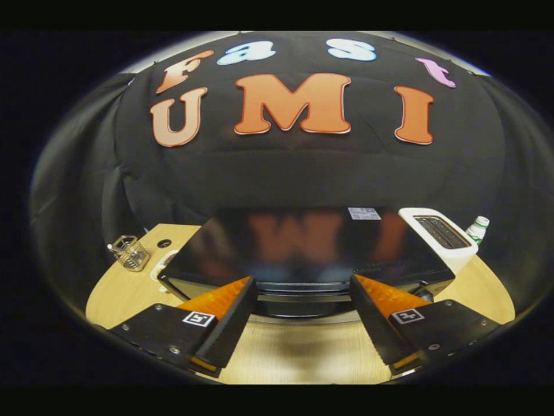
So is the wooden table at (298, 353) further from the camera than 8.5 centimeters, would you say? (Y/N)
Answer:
Y
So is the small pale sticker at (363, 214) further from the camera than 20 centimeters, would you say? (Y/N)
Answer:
Y
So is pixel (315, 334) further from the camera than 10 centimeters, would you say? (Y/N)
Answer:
Y
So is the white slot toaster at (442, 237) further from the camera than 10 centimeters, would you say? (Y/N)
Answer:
Y
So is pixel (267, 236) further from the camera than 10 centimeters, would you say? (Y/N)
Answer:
Y
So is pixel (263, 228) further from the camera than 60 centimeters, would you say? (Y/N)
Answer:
N
